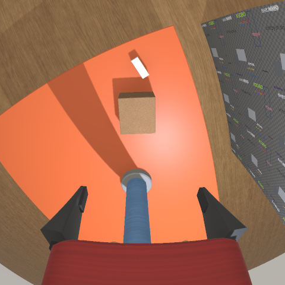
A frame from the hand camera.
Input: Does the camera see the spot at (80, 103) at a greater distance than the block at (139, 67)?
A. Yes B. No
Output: A.
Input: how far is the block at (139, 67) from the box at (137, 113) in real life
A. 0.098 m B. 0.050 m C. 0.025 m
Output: A.
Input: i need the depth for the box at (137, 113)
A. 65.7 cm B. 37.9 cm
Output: B.
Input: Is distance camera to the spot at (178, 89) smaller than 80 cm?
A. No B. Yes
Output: B.
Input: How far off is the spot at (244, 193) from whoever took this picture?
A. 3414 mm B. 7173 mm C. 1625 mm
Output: C.
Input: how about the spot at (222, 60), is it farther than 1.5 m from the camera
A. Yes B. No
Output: B.
